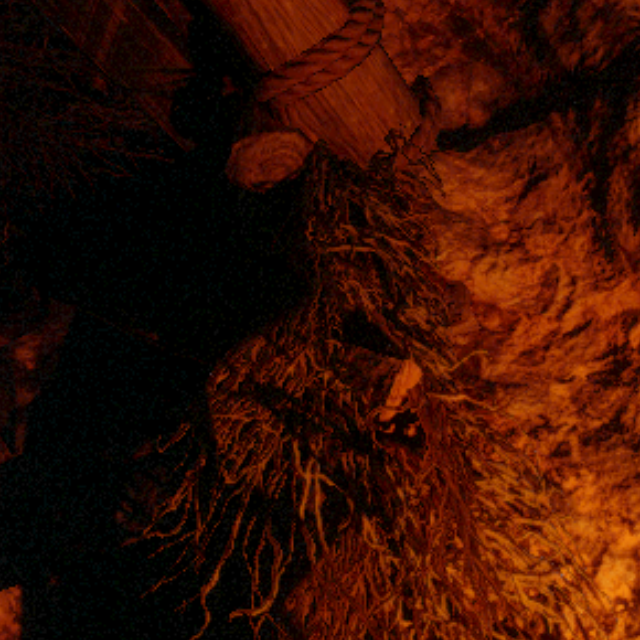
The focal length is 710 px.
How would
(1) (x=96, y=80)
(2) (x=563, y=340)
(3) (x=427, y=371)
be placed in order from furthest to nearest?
(1) (x=96, y=80), (2) (x=563, y=340), (3) (x=427, y=371)

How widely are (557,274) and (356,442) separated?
968 millimetres

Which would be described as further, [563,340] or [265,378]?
[563,340]

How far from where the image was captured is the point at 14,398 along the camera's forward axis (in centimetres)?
330

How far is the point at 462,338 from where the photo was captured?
2.21m

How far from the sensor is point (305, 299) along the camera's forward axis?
195 centimetres

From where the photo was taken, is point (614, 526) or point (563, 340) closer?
point (614, 526)

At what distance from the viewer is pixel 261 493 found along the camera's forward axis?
1.57 metres

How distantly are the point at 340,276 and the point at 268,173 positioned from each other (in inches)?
20.8

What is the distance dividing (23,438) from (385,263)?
2.00 m

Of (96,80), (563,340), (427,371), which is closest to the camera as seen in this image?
(427,371)

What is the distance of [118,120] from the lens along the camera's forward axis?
2.76 metres

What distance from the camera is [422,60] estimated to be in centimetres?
242

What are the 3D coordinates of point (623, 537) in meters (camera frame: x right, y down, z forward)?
(0.79, 0.55, 1.87)

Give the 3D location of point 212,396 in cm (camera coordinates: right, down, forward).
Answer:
(-26, 18, 182)

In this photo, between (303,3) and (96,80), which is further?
(96,80)

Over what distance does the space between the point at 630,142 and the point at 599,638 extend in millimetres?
1314

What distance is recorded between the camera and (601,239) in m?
2.13

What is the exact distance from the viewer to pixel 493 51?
2.40 m

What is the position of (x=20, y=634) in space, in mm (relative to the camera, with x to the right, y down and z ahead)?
(-1105, 1150, 2837)

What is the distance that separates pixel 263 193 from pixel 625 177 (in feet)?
3.72

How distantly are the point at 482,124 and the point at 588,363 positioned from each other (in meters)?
0.94

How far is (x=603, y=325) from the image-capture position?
6.84 ft
